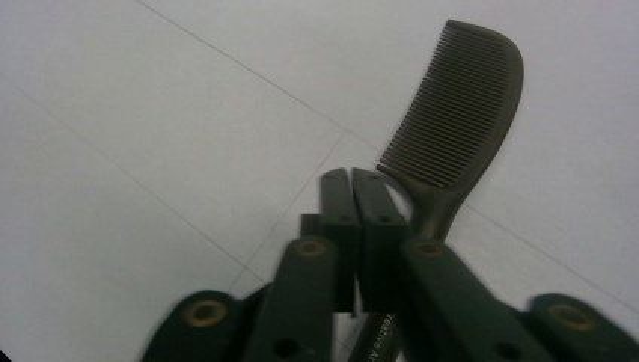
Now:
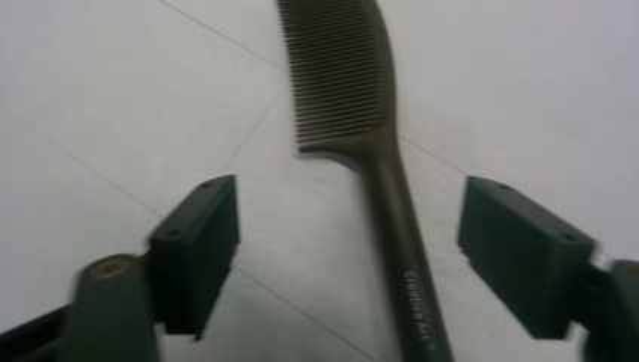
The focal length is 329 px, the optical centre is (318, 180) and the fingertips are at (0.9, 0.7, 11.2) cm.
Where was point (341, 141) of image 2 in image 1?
[412, 181]
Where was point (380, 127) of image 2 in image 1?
[449, 189]
